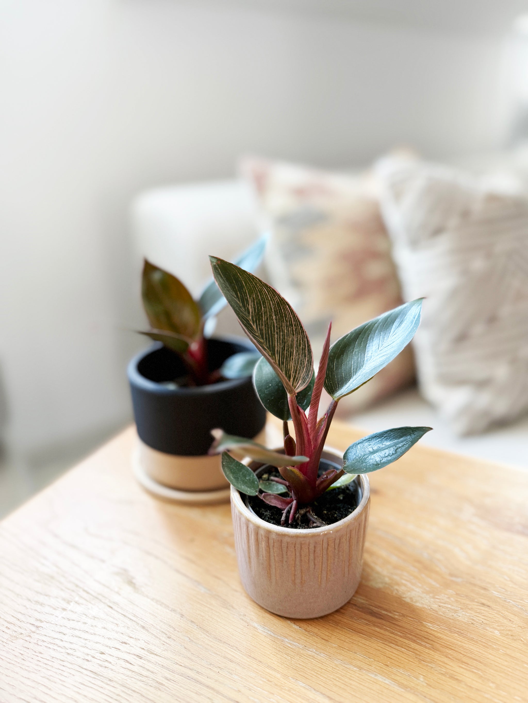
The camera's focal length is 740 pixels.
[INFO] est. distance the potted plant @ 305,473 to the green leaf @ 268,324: 11.9 centimetres.
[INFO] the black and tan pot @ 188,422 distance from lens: 62.6 centimetres.
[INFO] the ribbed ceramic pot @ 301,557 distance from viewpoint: 50.7 centimetres.
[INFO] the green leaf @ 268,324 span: 10.4 centimetres.
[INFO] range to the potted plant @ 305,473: 53.4 centimetres.
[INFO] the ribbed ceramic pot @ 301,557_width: 8.9 centimetres.
